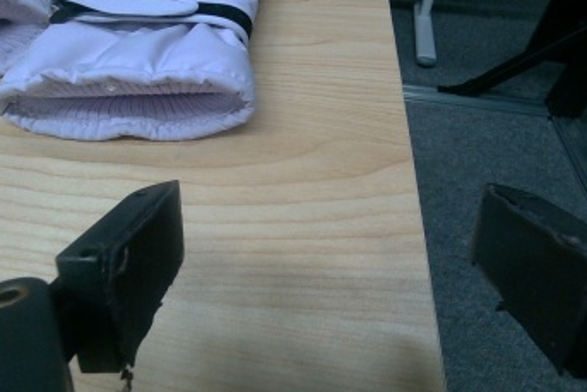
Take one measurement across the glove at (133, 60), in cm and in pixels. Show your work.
Real size ≈ 10.0 cm
Endpoints: (21, 60), (249, 60)
Size in the image = 249 − 21 = 228 px
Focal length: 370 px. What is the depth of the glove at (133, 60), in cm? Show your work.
Depth = focal length × real size / size in the image = 370 × 10.0 / 228 = 16.2 cm
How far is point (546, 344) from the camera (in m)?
0.070
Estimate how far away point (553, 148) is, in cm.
111.6
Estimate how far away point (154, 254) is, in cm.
7.8
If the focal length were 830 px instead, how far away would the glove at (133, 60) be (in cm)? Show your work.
Depth = focal length × real size / size in the image = 830 × 10.0 / 228 = 36.4 cm
